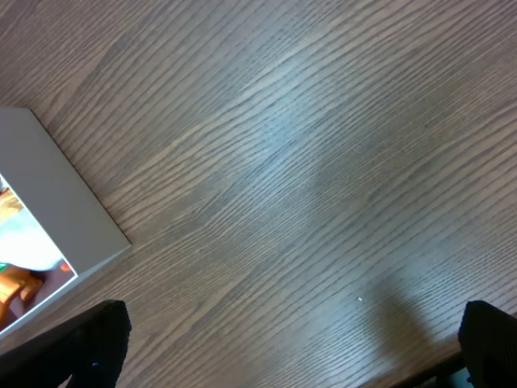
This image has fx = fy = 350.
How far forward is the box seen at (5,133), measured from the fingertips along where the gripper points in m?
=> 0.26
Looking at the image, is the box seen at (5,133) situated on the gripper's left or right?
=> left
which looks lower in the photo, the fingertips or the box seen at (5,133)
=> the fingertips
